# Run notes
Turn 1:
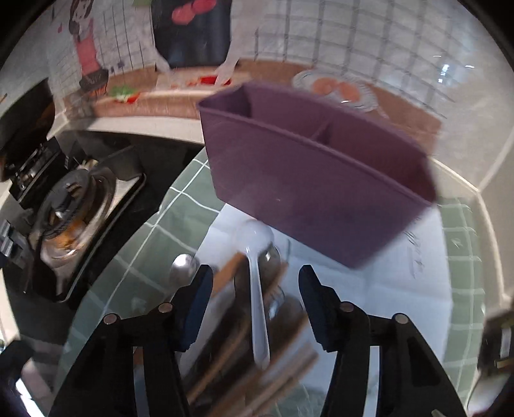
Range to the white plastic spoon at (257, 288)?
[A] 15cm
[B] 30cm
A
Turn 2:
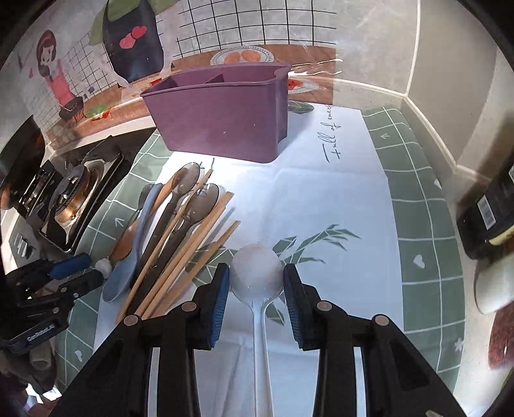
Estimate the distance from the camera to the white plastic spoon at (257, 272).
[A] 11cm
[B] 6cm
A
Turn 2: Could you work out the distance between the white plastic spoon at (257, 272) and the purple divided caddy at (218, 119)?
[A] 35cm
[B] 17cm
B
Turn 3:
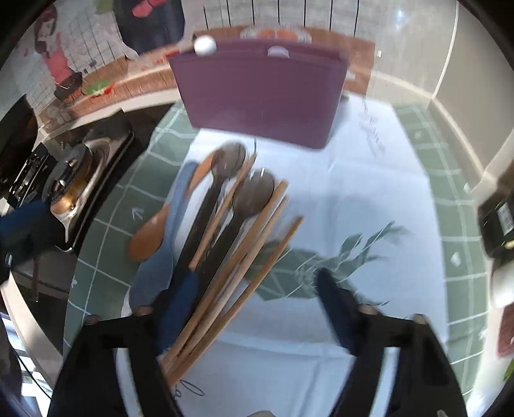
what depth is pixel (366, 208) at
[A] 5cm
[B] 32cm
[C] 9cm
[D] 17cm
D
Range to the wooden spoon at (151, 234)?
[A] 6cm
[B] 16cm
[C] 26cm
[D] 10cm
B
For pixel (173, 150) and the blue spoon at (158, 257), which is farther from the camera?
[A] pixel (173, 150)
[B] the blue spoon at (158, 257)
A
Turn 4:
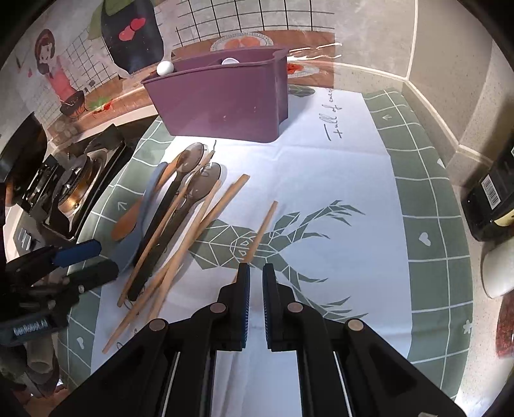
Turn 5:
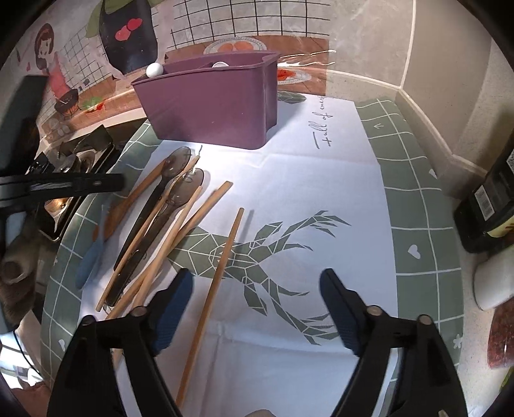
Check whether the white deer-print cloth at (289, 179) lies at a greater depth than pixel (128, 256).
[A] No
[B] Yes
B
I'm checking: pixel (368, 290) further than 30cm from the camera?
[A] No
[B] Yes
A
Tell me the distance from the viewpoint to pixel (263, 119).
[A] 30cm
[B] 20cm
B
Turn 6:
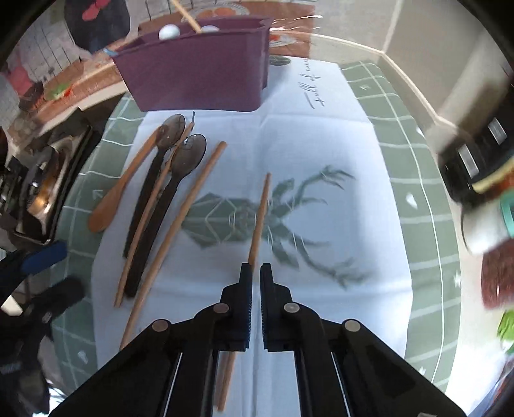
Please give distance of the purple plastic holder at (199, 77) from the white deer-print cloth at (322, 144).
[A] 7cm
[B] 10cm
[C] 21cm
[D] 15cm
D
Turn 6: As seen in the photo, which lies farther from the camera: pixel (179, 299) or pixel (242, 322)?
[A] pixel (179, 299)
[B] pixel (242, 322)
A
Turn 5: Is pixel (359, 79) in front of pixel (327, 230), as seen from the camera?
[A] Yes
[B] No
B
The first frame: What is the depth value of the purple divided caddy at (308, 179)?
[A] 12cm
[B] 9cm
A
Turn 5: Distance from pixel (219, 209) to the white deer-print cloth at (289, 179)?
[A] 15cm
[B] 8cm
B
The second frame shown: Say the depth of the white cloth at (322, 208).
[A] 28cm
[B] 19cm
B
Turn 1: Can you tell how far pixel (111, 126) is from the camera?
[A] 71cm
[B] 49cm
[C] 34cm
C
